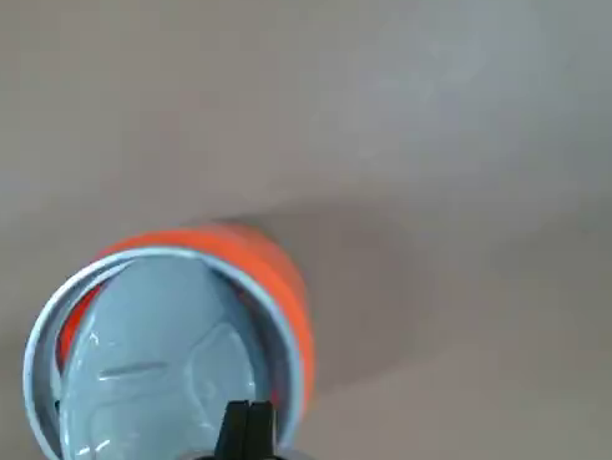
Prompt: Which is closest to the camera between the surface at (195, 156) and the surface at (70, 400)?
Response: The surface at (70, 400)

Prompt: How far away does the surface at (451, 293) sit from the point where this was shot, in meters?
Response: 0.459 m

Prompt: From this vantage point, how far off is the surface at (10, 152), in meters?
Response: 0.448 m

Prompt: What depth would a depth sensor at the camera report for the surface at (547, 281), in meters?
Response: 0.459 m

